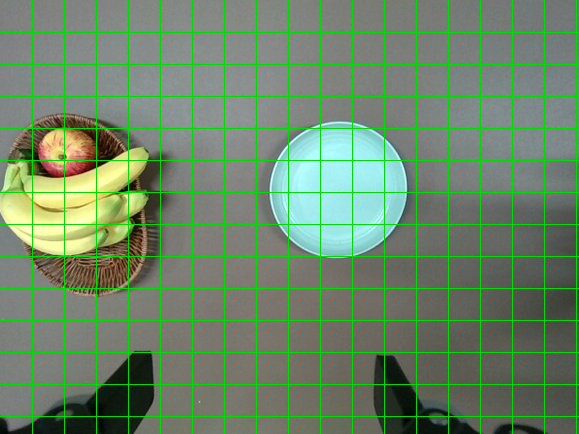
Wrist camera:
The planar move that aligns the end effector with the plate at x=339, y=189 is 8.6 centimeters right and 9.3 centimeters up.
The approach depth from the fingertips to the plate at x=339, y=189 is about 41.2 centimeters.
